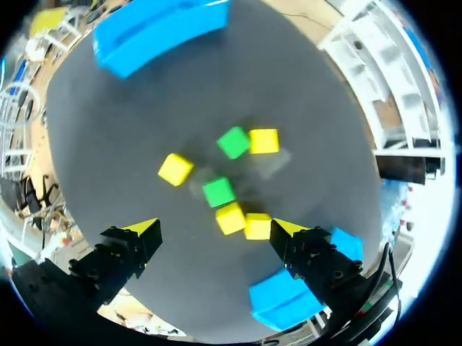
Let's figure out how wide the small green cube located at (234, 142) is.
Answer: 3.4 centimetres
